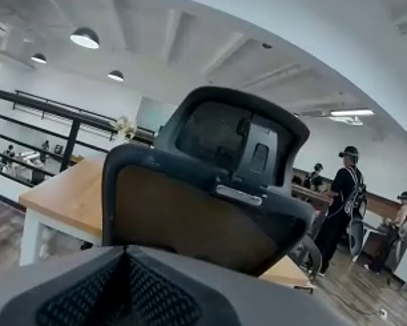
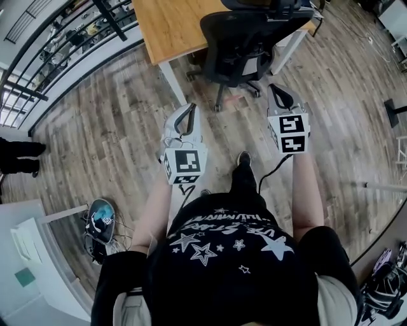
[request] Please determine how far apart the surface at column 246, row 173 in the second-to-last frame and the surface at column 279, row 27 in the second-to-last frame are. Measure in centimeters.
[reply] That's roughly 200.6 cm.
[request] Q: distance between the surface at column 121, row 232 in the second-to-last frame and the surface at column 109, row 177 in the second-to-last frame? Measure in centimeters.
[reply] Looks like 16.1 cm.
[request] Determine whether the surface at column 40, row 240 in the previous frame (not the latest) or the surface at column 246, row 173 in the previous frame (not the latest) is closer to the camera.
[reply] Should be the surface at column 246, row 173 in the previous frame (not the latest).
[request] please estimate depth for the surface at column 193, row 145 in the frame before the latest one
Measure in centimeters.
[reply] 42.4 cm or so.
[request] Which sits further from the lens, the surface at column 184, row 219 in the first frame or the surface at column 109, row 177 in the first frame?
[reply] The surface at column 184, row 219 in the first frame, by depth.
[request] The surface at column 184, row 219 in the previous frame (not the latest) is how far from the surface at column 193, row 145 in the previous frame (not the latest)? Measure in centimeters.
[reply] They're about 16.8 cm apart.
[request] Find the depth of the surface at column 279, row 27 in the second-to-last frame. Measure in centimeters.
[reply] About 175.5 cm.
